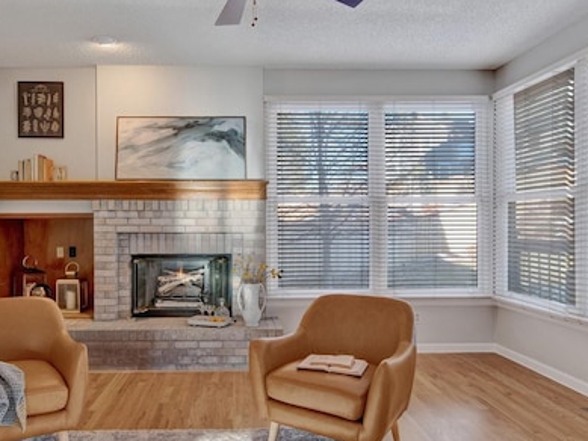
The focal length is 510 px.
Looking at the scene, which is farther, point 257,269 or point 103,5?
point 257,269

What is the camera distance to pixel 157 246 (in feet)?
15.5

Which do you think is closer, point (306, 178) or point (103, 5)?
point (103, 5)

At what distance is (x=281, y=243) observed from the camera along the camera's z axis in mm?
4992

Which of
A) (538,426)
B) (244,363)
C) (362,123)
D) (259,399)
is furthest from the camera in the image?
(362,123)

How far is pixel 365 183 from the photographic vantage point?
5.09 meters

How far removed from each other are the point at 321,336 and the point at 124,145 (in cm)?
282

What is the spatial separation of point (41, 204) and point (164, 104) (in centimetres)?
151

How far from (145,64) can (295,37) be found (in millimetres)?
1552

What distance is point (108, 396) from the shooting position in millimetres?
3543

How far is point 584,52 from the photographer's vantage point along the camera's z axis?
391 cm

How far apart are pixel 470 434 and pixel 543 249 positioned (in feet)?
6.42

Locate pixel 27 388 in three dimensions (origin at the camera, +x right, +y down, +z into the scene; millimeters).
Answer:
(-1287, 816, 2304)

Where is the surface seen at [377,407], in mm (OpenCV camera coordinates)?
(371, 857, 2368)

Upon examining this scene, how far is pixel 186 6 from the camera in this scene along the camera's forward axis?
343 cm

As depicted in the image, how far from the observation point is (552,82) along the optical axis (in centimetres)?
437

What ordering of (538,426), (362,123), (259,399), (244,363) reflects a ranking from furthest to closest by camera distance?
(362,123)
(244,363)
(538,426)
(259,399)

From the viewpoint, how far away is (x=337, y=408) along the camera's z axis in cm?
245

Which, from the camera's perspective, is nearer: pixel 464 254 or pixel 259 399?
pixel 259 399

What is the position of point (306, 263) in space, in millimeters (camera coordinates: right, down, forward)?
(101, 426, 5021)

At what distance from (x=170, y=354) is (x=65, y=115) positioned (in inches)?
99.2

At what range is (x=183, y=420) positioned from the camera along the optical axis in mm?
3152

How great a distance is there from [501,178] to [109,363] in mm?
3970
